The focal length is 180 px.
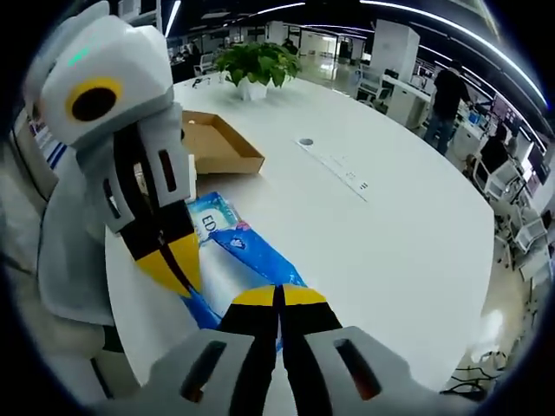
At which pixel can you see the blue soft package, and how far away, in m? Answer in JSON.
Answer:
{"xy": [227, 239], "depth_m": 0.156}

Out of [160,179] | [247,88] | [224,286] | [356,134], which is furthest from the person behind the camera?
[247,88]

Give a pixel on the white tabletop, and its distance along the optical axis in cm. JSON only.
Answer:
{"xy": [390, 233], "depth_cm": 31.1}

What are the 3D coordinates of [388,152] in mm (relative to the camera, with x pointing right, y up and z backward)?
(361, 169, -499)

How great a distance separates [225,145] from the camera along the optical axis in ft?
1.460

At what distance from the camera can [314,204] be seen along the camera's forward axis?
1.163 ft

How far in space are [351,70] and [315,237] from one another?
5.747 metres

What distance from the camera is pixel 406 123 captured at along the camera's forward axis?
2.168 metres

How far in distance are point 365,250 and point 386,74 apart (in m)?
5.390

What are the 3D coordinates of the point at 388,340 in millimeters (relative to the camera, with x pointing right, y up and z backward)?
(170, -210, -185)

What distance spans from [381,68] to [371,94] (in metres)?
2.412

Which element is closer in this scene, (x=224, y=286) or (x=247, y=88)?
(x=224, y=286)

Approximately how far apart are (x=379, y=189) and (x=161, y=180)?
431 millimetres

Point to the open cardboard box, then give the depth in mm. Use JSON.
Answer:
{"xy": [216, 143], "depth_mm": 432}

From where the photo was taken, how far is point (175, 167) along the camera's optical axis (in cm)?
9.7

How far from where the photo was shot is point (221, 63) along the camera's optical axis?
0.593 metres

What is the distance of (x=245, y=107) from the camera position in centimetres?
68.1

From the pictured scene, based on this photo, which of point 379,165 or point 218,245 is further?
point 379,165

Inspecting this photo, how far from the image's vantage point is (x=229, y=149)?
0.432m

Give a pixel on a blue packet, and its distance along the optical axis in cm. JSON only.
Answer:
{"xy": [251, 252], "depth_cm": 15.0}

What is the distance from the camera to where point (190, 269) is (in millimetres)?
105
